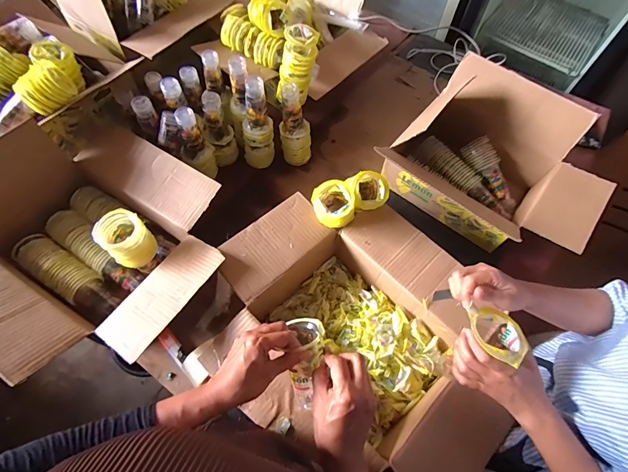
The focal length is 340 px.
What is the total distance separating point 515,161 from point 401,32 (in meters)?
0.672

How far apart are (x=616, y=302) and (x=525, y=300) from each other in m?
0.187

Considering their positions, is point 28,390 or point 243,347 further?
point 28,390

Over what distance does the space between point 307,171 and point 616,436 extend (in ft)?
2.521

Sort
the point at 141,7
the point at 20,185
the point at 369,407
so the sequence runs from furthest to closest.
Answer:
the point at 141,7
the point at 20,185
the point at 369,407

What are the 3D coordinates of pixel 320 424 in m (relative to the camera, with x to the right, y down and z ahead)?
(0.008, 0.222, 0.403)

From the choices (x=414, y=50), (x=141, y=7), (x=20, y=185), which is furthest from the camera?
(x=414, y=50)

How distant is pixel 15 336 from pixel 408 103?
1086 millimetres

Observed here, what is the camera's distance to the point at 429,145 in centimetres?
88.7

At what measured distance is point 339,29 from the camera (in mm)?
1035

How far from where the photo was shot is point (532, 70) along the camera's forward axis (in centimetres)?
123.7

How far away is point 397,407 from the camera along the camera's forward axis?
0.628 metres

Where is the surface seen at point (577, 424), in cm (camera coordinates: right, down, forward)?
(33.2, 23.8, 43.1)

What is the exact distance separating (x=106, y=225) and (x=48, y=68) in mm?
351

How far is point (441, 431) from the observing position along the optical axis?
1.779 ft

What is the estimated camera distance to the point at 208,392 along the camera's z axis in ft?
1.304

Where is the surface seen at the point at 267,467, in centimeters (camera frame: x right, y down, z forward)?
(-3.9, 19.4, 28.6)

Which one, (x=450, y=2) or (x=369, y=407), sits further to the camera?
(x=450, y=2)

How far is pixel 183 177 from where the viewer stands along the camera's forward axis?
72.2cm

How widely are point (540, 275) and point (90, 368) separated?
1537mm

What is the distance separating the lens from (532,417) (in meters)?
0.432

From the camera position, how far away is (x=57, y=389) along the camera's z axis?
1.250 metres

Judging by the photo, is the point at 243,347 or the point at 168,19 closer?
the point at 243,347
